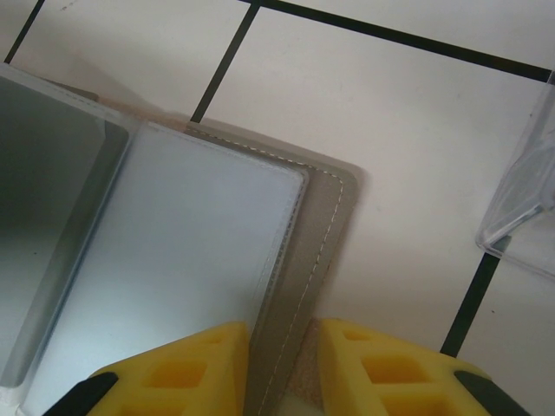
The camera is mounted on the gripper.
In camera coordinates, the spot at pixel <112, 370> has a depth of 65 millimetres.
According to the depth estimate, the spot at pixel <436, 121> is 98 millimetres from the camera.
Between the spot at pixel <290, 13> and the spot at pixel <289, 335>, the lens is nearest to the spot at pixel <289, 335>.
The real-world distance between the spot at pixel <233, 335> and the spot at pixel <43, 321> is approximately 67 millimetres.
